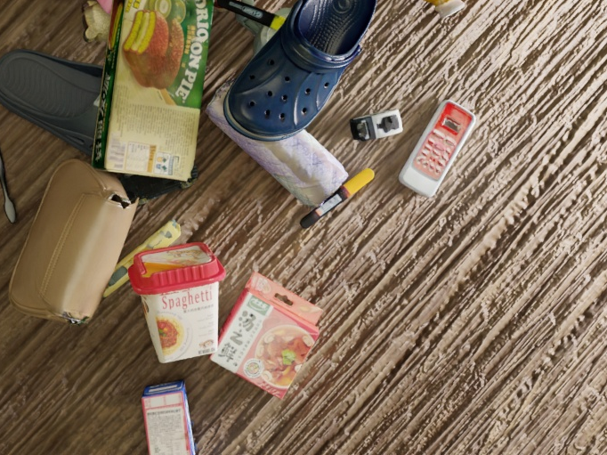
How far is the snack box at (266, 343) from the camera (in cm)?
109.2
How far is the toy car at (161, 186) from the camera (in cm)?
108.9
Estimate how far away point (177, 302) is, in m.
0.99
